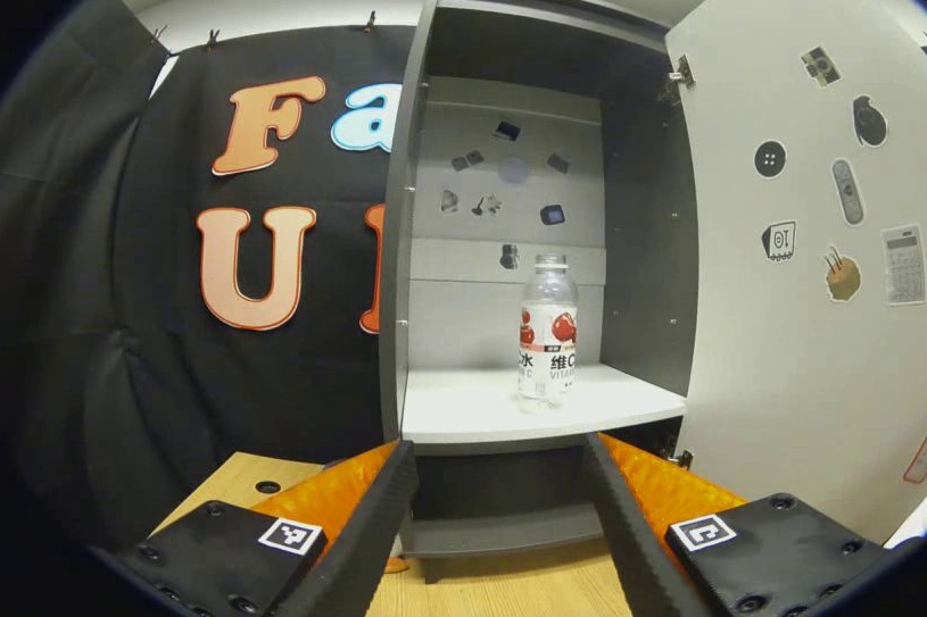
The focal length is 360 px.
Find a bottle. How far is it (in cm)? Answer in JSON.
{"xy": [551, 294], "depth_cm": 39.1}
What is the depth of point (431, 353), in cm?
60.5
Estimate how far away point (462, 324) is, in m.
0.614
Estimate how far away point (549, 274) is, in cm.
40.4
